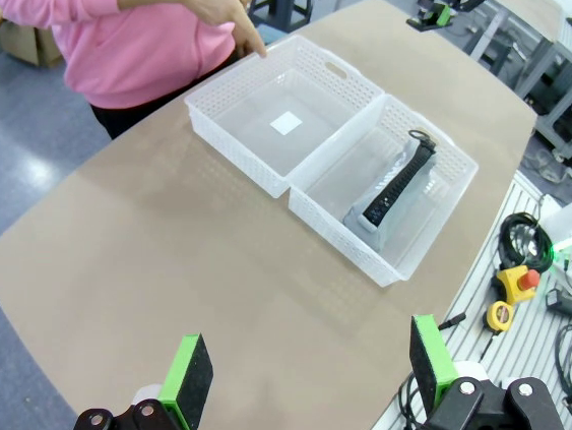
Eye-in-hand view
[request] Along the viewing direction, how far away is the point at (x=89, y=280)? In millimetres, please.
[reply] Its depth is about 469 mm.
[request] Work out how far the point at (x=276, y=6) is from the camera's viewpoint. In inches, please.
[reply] Close to 76.4 in.
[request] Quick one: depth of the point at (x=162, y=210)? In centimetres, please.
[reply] Roughly 53.7 cm.
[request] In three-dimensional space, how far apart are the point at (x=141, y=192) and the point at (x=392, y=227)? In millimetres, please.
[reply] It's about 391 mm.
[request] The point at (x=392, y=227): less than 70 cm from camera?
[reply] yes
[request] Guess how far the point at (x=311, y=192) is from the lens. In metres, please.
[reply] The depth is 0.592 m.
